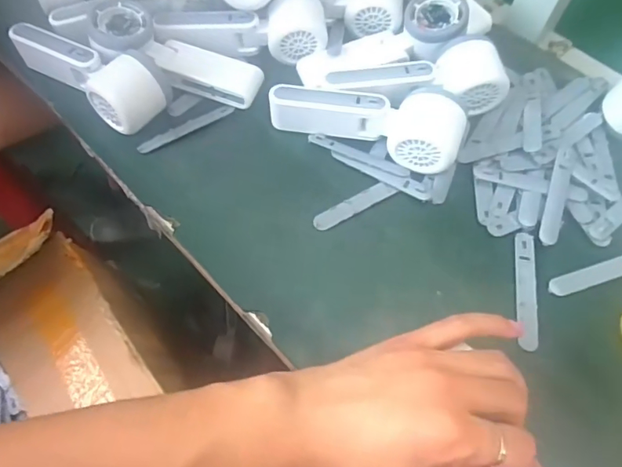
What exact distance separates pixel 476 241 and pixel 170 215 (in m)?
0.253

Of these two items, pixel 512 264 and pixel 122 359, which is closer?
pixel 512 264

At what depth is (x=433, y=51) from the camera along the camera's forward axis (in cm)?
46.6

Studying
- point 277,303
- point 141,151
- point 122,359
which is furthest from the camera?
point 122,359

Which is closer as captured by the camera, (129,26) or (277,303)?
(277,303)

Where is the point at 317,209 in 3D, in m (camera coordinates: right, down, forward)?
(0.005, -0.021, 0.421)

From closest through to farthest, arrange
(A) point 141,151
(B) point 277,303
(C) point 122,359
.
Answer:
1. (B) point 277,303
2. (A) point 141,151
3. (C) point 122,359

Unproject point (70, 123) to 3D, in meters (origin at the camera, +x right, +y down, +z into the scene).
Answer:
(-0.226, -0.103, 0.451)

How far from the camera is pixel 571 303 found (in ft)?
1.295

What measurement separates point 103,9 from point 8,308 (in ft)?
1.313

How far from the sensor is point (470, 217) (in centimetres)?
42.3

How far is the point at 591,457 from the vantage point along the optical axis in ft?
1.133

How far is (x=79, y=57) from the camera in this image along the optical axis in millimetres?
425

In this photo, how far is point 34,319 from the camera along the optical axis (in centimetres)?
61.6

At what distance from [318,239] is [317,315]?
0.063m

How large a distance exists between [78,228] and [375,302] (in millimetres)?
898

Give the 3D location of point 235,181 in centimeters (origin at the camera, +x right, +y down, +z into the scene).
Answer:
(-6.6, -4.6, 43.0)

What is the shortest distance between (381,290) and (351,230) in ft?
0.179

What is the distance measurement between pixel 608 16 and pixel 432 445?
3.609ft

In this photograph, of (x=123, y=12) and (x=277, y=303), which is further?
(x=123, y=12)

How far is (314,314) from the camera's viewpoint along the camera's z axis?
0.389m

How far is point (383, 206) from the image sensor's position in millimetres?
424

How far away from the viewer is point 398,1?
48.1 cm
